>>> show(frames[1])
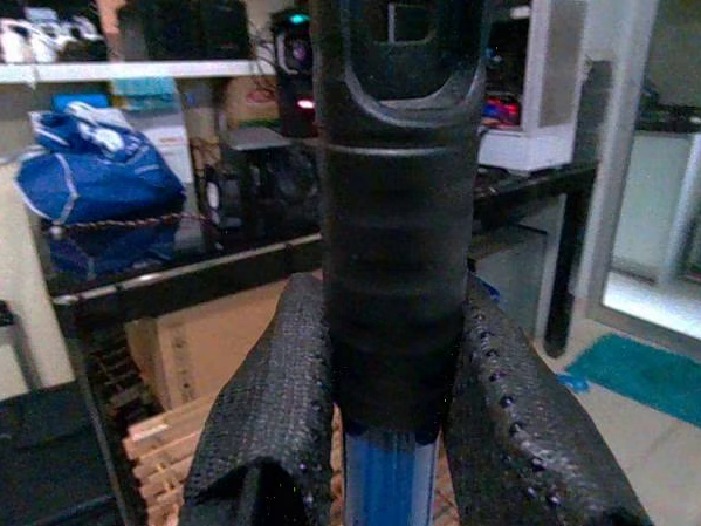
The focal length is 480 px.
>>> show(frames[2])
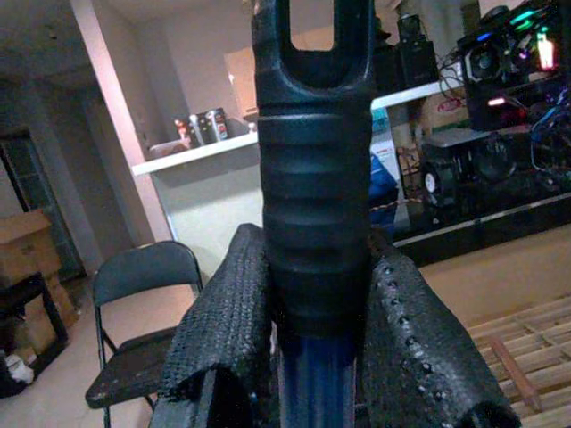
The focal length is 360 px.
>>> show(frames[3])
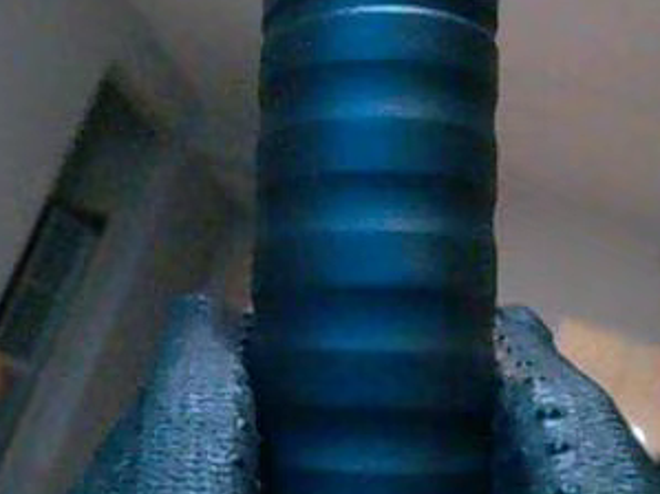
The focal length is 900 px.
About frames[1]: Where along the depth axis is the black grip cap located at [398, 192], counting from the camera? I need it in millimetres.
about 64 mm
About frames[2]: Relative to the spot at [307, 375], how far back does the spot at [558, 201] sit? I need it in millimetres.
about 693 mm
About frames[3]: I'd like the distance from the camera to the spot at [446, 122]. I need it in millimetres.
about 83 mm
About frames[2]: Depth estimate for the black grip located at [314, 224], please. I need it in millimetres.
about 71 mm
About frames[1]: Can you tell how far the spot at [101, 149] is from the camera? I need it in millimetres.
about 1027 mm
